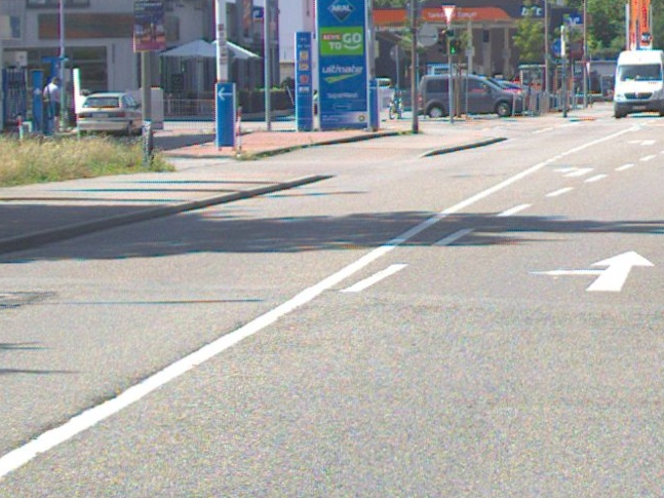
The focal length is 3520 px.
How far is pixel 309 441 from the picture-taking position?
1490cm

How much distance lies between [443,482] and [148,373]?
5.19 metres

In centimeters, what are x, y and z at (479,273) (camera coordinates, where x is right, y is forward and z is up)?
(109, 2613, -18)

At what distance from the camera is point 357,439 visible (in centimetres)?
1495

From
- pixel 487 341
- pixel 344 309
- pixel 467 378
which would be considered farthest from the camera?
pixel 344 309

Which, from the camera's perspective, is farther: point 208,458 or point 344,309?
point 344,309

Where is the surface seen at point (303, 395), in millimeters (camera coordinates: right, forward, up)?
(-137, 16993, -700)

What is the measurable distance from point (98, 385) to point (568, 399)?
8.34 ft

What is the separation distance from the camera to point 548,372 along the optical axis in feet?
59.4

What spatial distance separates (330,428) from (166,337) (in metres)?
5.45

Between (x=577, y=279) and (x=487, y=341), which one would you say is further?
(x=577, y=279)

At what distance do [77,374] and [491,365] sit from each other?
216cm

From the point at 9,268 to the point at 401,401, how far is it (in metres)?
12.5

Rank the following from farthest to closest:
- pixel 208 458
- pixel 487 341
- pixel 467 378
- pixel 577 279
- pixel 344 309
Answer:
pixel 577 279, pixel 344 309, pixel 487 341, pixel 467 378, pixel 208 458

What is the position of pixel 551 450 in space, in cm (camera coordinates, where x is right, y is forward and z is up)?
(90, 1446, -82)

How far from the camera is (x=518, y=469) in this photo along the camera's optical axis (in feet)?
45.2

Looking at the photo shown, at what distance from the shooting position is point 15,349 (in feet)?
65.9

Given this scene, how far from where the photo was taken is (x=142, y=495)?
42.8ft

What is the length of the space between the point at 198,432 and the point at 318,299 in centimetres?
840

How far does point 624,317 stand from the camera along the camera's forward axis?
71.2 ft

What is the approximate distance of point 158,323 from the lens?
71.7 feet

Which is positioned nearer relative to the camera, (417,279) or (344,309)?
(344,309)

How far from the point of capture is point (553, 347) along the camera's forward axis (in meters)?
19.6
